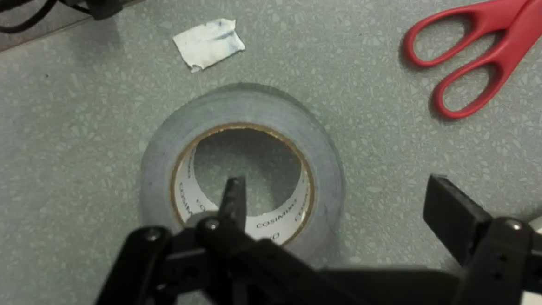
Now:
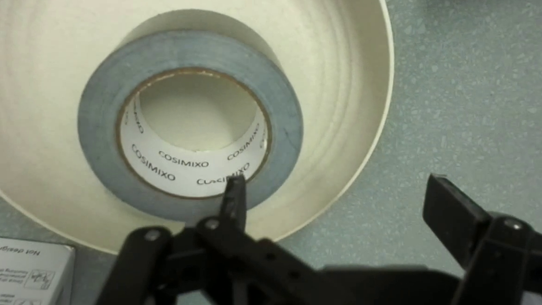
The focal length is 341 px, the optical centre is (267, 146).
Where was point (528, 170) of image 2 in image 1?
out of view
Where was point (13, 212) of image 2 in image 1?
out of view
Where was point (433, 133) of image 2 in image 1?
out of view
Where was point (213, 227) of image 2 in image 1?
on the gripper
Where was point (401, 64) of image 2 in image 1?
out of view
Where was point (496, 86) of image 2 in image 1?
out of view
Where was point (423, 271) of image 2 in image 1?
on the gripper
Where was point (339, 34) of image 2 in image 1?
out of view
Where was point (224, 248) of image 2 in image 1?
on the gripper
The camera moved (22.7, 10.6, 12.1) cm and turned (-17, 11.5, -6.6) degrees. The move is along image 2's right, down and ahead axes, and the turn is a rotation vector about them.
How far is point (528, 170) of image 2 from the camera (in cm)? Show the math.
In image 1: out of view, so can't triangulate
Depth ≈ 28.7 cm
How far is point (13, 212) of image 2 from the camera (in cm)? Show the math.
In image 1: out of view, so can't triangulate
Depth ≈ 26.4 cm
